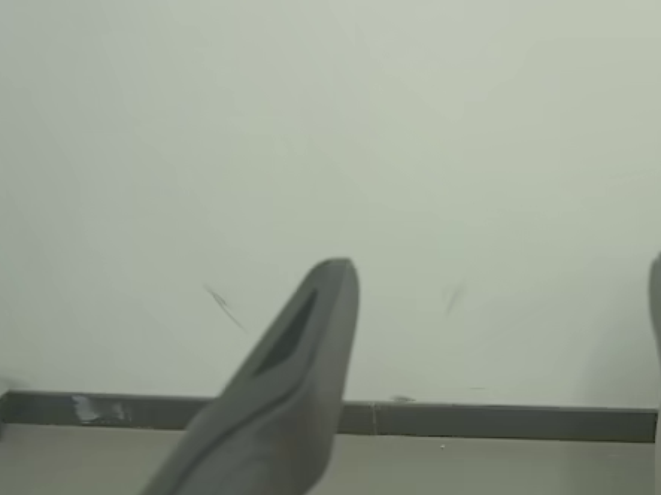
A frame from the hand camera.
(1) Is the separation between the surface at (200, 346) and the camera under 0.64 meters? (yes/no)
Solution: No
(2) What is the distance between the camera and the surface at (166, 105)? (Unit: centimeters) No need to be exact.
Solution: Roughly 82 centimeters.
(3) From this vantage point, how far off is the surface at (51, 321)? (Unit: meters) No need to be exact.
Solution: Estimated at 0.98 meters.
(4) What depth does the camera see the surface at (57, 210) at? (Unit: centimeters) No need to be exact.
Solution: The depth is 91 centimeters.
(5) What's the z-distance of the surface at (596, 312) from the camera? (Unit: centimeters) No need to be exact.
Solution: Estimated at 78 centimeters.
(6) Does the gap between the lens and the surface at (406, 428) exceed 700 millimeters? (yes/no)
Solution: Yes
